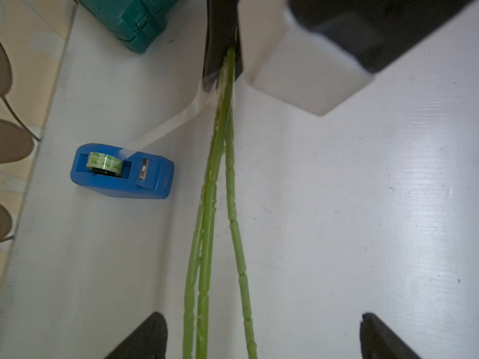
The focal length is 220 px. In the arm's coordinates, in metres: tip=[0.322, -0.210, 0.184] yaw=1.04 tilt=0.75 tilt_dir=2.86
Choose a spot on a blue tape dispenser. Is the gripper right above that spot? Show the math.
Blue tape dispenser: at (136, 177)
Where the gripper would land: (297, 286)
Offset right in the picture ≈ -0.192 m
Offset up in the picture ≈ 0.122 m
Picture right, in the arm's axes = (cos(yaw), sin(yaw)) = (cos(1.04), sin(1.04)) = (0.506, 0.862)
Picture up, in the arm's axes = (-sin(yaw), cos(yaw)) = (-0.862, 0.506)
Move = offset right × picture right + offset up × picture up = -0.192 × (0.506, 0.862) + 0.122 × (-0.862, 0.506) = (-0.202, -0.104) m
New position = tip + move = (0.322, -0.210) + (-0.202, -0.104) = (0.120, -0.314) m
Length of the move = √((-0.202)² + (-0.104)²) = 0.227 m
Lined up (within 0.02 m)? 0.227 ≥ 0.02, so no
